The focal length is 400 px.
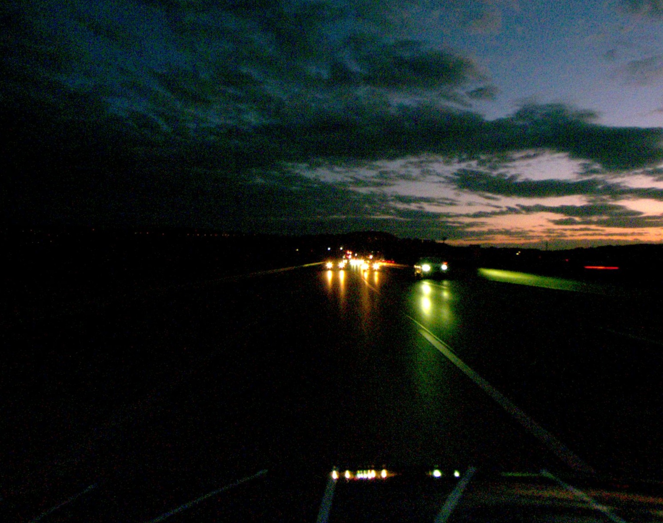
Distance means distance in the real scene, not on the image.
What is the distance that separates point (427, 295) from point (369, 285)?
682cm

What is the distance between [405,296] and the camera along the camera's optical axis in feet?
56.1

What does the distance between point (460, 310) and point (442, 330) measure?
3.46 m

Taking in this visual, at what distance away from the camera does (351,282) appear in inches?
1080

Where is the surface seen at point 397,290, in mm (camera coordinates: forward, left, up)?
(20496, -3435, -1456)

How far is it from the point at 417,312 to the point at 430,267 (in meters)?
21.8

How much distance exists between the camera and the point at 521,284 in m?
21.6

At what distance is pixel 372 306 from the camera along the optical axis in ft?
46.4

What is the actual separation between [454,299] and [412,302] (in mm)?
1882

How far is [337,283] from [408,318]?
1577 centimetres

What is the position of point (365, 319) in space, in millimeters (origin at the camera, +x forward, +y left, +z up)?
(11143, -972, -1609)

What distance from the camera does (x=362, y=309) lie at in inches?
524

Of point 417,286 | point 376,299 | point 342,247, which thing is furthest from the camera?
point 342,247

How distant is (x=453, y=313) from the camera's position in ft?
38.3

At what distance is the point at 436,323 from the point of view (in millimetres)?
10064

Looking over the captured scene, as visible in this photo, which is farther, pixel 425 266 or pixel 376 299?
pixel 425 266

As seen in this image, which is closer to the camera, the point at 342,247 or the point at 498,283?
the point at 498,283

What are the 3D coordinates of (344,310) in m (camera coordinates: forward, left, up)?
(13.22, -0.45, -1.59)

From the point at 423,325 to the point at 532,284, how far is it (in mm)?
13190

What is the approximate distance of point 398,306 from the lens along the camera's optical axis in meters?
13.6

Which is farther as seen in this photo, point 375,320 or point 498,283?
point 498,283

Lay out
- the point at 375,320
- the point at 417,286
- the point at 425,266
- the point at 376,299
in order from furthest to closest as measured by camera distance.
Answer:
the point at 425,266, the point at 417,286, the point at 376,299, the point at 375,320

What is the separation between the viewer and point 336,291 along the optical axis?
21268mm
